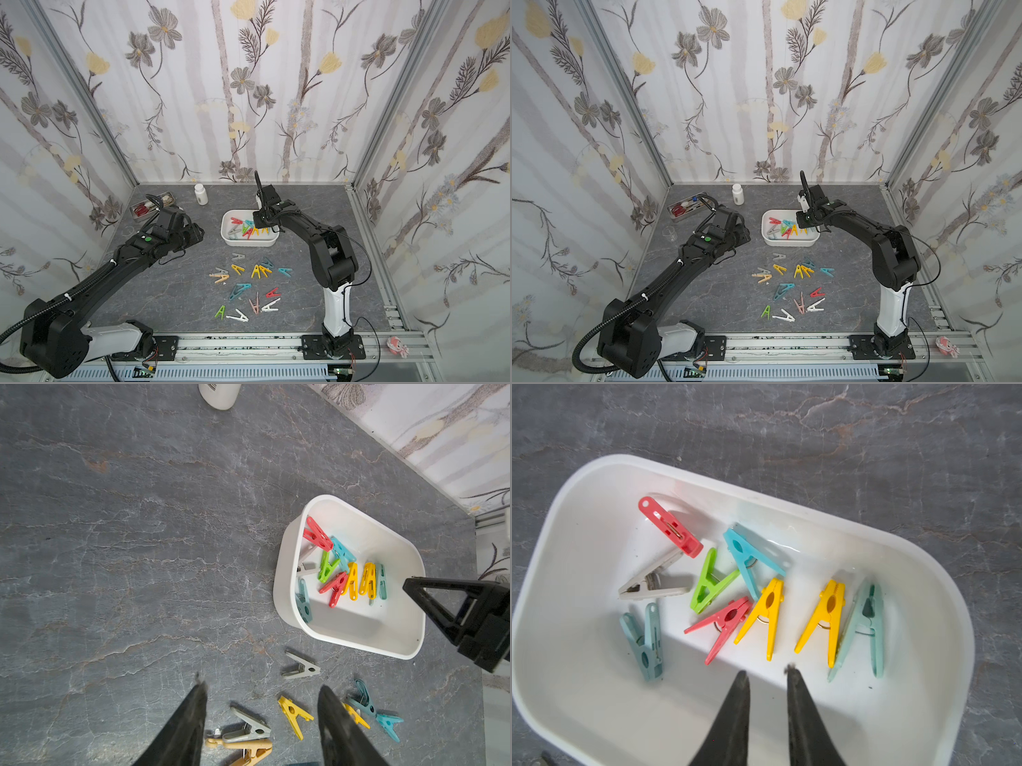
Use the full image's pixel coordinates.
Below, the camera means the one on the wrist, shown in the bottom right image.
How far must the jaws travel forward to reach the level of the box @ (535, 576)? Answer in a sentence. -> Along the gripper's pointing direction, the box @ (535, 576) lies ahead of the fingertips by 2.4 inches.
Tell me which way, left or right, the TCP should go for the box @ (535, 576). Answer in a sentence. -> To bring the tool in line with the box @ (535, 576), nudge it left.
